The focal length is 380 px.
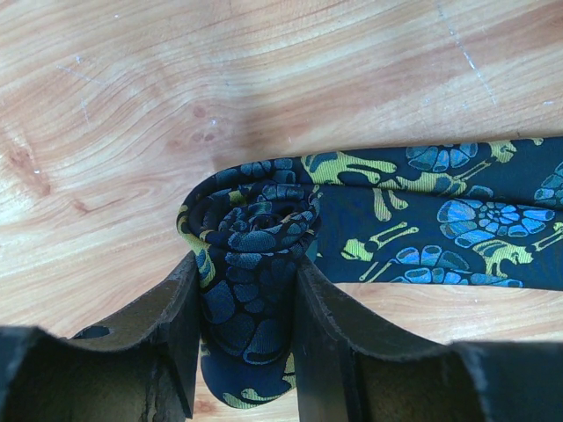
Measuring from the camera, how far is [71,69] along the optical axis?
157 millimetres

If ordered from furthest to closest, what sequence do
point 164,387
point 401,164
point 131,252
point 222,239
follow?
point 131,252 > point 401,164 > point 222,239 > point 164,387

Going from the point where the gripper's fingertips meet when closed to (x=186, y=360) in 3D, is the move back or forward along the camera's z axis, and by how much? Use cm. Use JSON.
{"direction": "back", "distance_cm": 5.6}

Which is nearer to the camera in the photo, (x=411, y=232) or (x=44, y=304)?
(x=411, y=232)

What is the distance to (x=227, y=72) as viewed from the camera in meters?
0.156

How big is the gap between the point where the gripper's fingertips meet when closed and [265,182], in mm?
35

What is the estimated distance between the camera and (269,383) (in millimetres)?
129

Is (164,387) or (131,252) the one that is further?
(131,252)

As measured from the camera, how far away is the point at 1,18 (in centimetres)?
15.0

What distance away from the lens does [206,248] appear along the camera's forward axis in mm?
115

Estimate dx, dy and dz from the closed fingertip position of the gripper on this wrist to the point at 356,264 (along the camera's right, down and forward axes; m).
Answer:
(0.047, 0.005, 0.027)

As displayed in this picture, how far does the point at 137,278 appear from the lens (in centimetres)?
19.6

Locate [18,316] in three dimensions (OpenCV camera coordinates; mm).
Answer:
(-155, 62, 210)

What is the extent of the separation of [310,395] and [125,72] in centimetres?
14.2

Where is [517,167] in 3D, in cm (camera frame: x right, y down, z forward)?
(9.5, -1.8, 16.0)

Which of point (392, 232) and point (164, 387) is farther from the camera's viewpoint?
point (392, 232)

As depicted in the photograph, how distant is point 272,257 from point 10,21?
150mm

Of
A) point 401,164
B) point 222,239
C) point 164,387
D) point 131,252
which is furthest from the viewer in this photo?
point 131,252

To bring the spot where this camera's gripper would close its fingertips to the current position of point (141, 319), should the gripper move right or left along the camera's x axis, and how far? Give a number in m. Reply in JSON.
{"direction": "left", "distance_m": 0.017}

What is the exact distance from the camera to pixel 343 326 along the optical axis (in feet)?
0.265

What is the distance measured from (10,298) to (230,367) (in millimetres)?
160

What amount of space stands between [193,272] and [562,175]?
0.150 meters

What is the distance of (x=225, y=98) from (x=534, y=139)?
0.126 meters

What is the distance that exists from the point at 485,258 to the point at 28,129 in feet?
0.703

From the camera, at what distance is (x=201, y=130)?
0.165m

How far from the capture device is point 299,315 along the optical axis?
116 mm

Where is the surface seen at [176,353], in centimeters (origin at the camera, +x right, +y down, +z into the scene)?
(-2.3, 3.1, 8.0)
